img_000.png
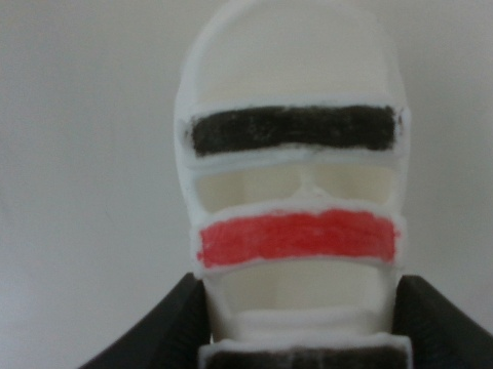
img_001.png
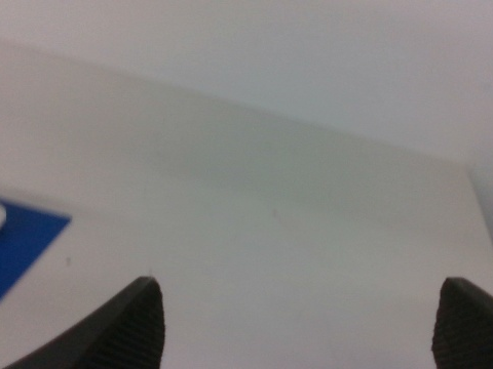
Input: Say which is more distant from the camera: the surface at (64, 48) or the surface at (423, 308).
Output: Farther: the surface at (64, 48)
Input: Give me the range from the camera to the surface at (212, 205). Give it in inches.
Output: Approximately 17 in.
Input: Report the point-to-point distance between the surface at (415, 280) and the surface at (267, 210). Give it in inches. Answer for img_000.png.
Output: Straight line: 2 in.
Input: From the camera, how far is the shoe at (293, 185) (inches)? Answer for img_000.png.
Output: That's 3 in.
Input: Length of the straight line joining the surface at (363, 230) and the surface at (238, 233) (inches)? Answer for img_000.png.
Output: Just about 1 in.
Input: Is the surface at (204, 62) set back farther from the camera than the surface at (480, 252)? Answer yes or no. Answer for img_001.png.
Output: Yes.
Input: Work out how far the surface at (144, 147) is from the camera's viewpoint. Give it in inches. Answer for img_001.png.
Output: 20 in.
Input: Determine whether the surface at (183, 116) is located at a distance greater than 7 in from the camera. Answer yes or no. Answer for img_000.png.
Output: No.
